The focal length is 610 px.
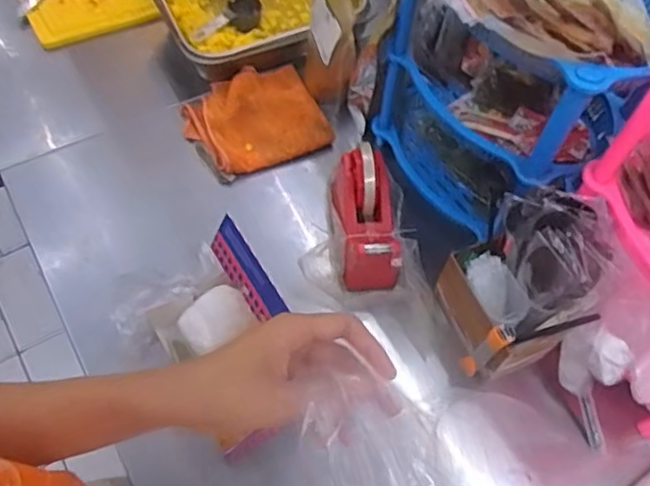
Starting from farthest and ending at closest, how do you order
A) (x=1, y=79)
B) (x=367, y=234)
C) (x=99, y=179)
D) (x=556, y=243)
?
(x=1, y=79) → (x=99, y=179) → (x=367, y=234) → (x=556, y=243)

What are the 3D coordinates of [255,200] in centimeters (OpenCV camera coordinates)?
(-9.3, -5.6, 81.5)

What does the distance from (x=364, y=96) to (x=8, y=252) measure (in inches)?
47.95

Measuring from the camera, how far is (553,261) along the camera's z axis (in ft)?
1.975

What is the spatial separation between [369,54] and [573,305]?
0.387 metres

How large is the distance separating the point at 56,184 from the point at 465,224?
53.3cm

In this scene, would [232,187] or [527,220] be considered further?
[232,187]

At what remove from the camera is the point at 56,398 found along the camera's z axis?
383 mm

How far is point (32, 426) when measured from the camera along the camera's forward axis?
0.383 metres

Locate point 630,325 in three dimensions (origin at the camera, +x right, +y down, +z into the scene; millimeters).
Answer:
(319, 87, 638)

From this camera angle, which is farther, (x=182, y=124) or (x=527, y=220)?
(x=182, y=124)

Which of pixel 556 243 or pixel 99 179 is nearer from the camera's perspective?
pixel 556 243

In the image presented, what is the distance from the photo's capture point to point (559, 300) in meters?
0.643

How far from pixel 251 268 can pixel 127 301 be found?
16.9cm

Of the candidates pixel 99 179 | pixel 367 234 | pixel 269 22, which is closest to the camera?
pixel 367 234

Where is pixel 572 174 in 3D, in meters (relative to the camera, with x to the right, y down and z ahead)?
(0.271, -0.076, 0.669)

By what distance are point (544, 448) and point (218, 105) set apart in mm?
620

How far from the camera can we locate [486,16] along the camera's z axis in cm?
55.9

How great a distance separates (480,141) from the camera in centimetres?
68.1

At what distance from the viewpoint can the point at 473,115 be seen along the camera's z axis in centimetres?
71.6

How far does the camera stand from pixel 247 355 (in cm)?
37.1

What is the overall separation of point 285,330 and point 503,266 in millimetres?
364

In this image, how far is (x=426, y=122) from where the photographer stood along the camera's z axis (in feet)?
2.858
